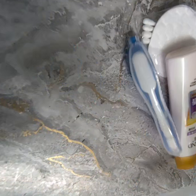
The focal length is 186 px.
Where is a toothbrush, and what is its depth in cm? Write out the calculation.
Location: (151, 95)
Edge pixels: (131, 37), (172, 155)
Apparent size = √((172 − 131)² + (155 − 37)²) = 125 px
Real size ≈ 11.6 cm
Depth = focal length × real size ÷ apparent size = 186 × 11.6 ÷ 125 = 17.3 cm
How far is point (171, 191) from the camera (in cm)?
23.3
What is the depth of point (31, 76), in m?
0.123
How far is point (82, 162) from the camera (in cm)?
15.8
